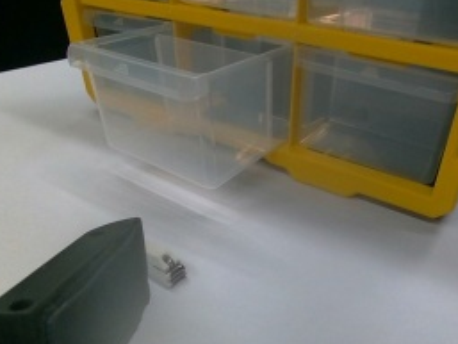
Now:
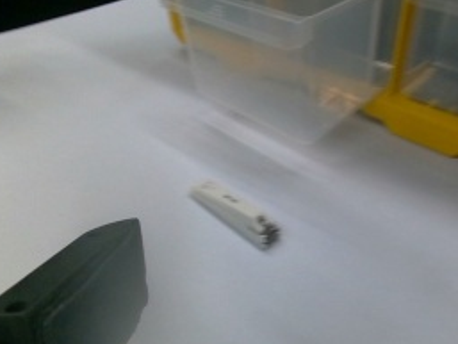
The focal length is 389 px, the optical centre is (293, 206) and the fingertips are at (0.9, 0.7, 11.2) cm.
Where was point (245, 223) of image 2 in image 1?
[150, 262]
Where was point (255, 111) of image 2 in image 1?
[164, 161]
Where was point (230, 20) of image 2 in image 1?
[134, 76]
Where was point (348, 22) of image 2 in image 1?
[244, 81]
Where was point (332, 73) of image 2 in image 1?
[232, 125]
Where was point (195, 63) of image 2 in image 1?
[104, 118]
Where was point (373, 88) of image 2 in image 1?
[273, 139]
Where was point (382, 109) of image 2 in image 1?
[283, 158]
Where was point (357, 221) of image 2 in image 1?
[261, 256]
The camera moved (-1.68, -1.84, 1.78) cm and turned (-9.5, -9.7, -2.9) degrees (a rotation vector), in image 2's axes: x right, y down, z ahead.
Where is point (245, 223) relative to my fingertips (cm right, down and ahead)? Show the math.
In image 1: (150, 262)
Lens distortion: small
Without the rotation = (150, 262) rotated by (9.5, 9.7, 2.9) degrees = (221, 191)
Disparity in y = 191 - 223 = -32 px
Pixels from centre = 191 - 206 = -15 px
Depth = (focal length * move down - pixels from centre * move ahead) / disparity = (389 * (-1.84) - (-15) * 1.78) / (-32) = (-715.76 - (-26.7)) / (-32) = -689.06 / (-32) = 21.5 cm
Right of the camera = (x - centre x) * depth / focal length = (245 - 293) * 21.5 / 389 = -2.7 cm
Down from the camera = (y - centre y) * depth / focal length = (223 - 206) * 21.5 / 389 = 0.9 cm
From the fingertips = (right, down, depth) - fingertips = (-2.7, 0.9, 21.5) - (0.9, 0.7, 11.2) = (-3.6, 0.2, 10.3) cm
Would the fingertips close on that exact spot? no
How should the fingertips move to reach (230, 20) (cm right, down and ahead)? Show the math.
In image 1: (134, 76)
Lens distortion: small
Without the rotation = (134, 76) rotated by (9.5, 9.7, 2.9) degrees = (207, 2)
Disparity in x = 207 - 230 = -23 px
Pixels from centre = 207 - 293 = -86 px
Depth = (focal length * move right - pixels from centre * move ahead) / disparity = (389 * (-1.68) - (-86) * 1.78) / (-23) = (-653.52 - (-153.08)) / (-23) = -500.44 / (-23) = 21.8 cm
Right of the camera = (x - centre x) * depth / focal length = (230 - 293) * 21.8 / 389 = -3.5 cm
Down from the camera = (y - centre y) * depth / focal length = (20 - 206) * 21.8 / 389 = -10.4 cm
From the fingertips = (right, down, depth) - fingertips = (-3.5, -10.4, 21.8) - (0.9, 0.7, 11.2) = (-4.4, -11.1, 10.6) cm
Would the fingertips close on that exact spot? no
